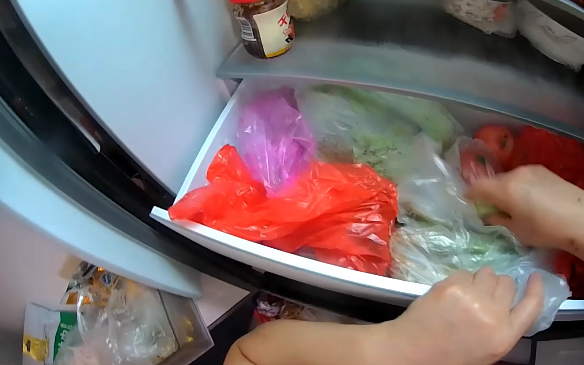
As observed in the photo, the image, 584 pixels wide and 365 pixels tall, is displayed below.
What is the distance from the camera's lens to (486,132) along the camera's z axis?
1.085ft

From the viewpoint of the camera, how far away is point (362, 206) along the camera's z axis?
0.818 ft

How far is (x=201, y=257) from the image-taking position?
0.40 meters

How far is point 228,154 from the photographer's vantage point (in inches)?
10.81

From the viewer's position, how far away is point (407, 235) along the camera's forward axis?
0.23 meters

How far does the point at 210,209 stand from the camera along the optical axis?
9.50 inches

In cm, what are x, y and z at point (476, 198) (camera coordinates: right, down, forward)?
(19.0, 1.8, 23.7)

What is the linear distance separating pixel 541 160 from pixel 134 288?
0.57 meters

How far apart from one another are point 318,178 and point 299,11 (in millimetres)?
259

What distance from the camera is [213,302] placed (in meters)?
0.55

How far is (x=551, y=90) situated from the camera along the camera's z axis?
221 mm

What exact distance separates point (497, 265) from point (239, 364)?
285mm

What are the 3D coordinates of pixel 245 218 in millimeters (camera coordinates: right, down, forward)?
(-42, 32, 247)

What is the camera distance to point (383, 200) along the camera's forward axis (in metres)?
0.26

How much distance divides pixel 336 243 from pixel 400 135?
15.5 centimetres

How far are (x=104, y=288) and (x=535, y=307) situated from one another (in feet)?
1.36

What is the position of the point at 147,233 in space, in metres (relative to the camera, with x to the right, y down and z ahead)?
(-0.175, 0.062, 0.296)

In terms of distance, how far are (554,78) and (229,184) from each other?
1.486 ft
